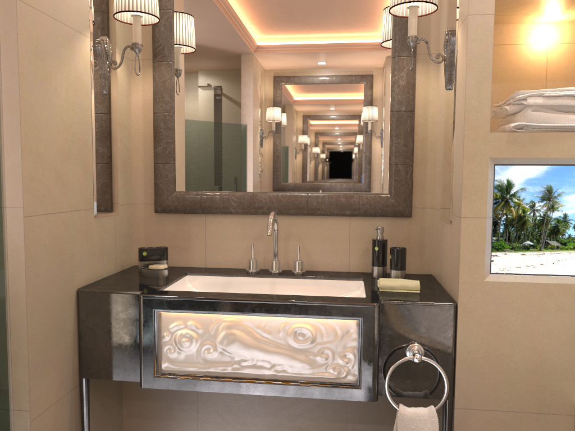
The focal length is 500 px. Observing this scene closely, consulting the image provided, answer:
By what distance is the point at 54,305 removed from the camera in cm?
167

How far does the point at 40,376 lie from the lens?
1.60 metres

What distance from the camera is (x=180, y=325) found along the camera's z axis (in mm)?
1733

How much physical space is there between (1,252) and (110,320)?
229 centimetres

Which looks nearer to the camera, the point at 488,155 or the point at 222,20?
the point at 488,155

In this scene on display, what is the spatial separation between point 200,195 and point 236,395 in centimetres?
88

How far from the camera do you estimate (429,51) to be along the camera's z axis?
181 centimetres

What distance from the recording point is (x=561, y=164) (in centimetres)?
158

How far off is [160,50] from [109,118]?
387 millimetres

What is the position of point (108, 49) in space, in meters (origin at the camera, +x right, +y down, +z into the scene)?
(-0.70, -0.65, 1.95)

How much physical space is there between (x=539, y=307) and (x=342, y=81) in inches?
45.1

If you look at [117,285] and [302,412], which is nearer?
[117,285]

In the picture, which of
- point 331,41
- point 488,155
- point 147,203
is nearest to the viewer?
point 488,155

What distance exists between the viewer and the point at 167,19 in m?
2.14

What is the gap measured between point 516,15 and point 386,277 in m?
1.09

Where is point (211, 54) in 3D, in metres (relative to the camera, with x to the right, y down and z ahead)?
(-0.33, -0.70, 2.15)

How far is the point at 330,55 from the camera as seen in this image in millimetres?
2089

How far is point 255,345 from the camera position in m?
1.70

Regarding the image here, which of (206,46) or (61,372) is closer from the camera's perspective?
(61,372)

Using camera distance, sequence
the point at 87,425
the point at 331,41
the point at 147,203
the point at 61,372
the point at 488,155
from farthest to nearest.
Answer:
the point at 147,203
the point at 331,41
the point at 87,425
the point at 61,372
the point at 488,155

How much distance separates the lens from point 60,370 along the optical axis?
1.71 metres

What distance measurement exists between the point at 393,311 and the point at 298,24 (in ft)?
4.08

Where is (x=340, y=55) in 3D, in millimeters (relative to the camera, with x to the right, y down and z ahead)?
(222, -669, 2085)
